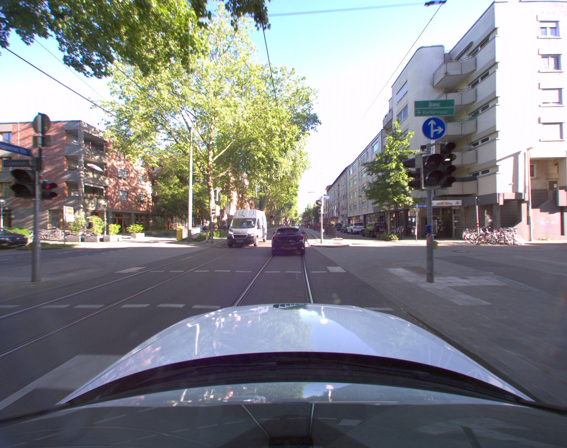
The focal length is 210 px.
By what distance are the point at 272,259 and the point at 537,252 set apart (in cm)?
1249

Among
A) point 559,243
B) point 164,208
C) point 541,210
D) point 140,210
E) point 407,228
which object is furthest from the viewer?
point 164,208

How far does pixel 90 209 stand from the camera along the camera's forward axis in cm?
2618

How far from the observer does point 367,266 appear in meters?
7.41

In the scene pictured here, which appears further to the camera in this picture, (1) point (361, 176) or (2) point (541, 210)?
(1) point (361, 176)

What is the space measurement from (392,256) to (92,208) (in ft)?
111

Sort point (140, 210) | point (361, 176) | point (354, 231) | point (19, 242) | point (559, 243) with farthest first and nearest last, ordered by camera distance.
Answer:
point (361, 176)
point (140, 210)
point (354, 231)
point (19, 242)
point (559, 243)

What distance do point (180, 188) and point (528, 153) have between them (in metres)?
46.2

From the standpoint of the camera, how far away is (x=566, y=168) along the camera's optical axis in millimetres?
16620

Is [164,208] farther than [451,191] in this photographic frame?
Yes

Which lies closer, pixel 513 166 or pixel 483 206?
pixel 513 166

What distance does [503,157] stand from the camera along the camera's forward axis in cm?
1681

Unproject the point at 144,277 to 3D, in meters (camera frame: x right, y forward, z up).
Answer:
(-4.25, 6.30, -1.59)

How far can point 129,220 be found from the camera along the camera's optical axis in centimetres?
3986

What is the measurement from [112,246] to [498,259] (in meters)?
23.2

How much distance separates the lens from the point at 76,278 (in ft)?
20.9

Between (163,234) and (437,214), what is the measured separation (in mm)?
31655

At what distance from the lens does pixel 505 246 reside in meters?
13.0

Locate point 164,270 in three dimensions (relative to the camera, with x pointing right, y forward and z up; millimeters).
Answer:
(-4230, 7291, -1609)

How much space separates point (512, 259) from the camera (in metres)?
8.49

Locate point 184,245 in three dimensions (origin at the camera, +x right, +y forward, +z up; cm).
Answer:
(-742, 1537, -167)

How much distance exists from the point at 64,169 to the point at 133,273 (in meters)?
29.3

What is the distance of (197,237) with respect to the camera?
775 inches
